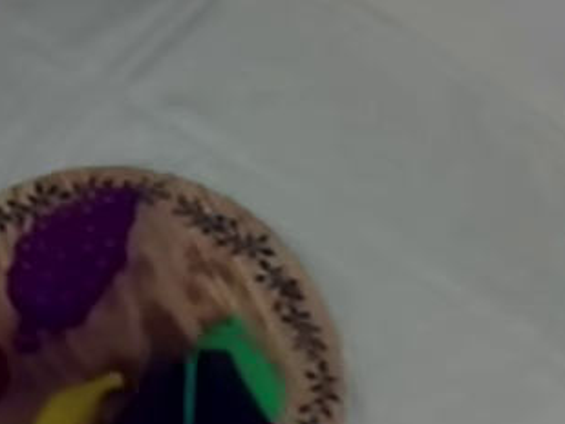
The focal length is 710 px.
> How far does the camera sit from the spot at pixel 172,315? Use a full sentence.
Relative to the camera, the spot at pixel 172,315 sits at a depth of 46.8 cm.
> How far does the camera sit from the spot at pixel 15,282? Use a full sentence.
Relative to the camera, the spot at pixel 15,282 sits at a depth of 40.9 cm.
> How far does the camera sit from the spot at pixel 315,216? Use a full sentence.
Relative to the camera, the spot at pixel 315,216 sits at a depth of 51.3 cm.
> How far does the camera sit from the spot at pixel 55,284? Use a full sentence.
Relative to the camera, the spot at pixel 55,284 sits at a depth of 41.2 cm.
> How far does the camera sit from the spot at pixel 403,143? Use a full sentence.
Relative to the camera, the spot at pixel 403,143 sits at a depth of 54.8 cm.
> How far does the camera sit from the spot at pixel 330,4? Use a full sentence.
Relative to the camera, the spot at pixel 330,4 sits at a depth of 59.9 cm.
